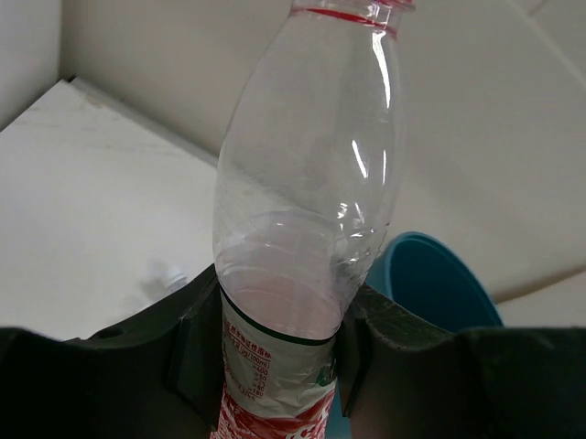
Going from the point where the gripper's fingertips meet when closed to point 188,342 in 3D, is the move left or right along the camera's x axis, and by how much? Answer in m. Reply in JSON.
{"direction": "left", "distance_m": 0.020}

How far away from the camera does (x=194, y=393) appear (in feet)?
0.299

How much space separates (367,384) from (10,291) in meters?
0.471

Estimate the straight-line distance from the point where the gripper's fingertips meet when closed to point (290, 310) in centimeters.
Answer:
5.0

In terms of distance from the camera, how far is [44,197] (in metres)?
0.477

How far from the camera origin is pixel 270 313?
0.328 ft

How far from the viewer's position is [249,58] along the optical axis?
605 mm

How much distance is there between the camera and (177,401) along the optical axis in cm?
7.8

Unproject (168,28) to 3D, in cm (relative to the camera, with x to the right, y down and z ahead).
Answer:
(-20.7, -32.0, 58.0)

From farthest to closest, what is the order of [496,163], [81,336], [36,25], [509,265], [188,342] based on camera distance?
1. [509,265]
2. [496,163]
3. [36,25]
4. [81,336]
5. [188,342]

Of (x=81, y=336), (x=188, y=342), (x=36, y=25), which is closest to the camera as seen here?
(x=188, y=342)

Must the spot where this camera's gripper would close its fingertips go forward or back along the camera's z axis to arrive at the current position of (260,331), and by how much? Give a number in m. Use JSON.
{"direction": "back", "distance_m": 0.050}

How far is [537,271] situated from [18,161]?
1.145 metres

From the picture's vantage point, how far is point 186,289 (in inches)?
4.14

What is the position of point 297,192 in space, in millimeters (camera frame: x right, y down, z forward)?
(1, -13, 141)

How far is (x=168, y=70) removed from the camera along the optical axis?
63.1 cm

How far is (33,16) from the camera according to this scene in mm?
487

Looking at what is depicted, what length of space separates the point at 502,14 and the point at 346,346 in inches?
24.31

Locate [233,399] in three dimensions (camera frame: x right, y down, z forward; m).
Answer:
(-0.020, 0.056, 0.114)

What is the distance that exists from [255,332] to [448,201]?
2.574 feet

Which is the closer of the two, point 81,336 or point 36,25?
point 81,336

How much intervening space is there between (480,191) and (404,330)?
2.606 feet

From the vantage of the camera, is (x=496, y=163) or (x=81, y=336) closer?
(x=81, y=336)

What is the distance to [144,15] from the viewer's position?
1.865 ft

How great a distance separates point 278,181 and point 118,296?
0.413 m

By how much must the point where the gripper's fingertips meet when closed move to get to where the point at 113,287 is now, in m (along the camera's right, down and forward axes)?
(-0.236, 0.067, 0.321)
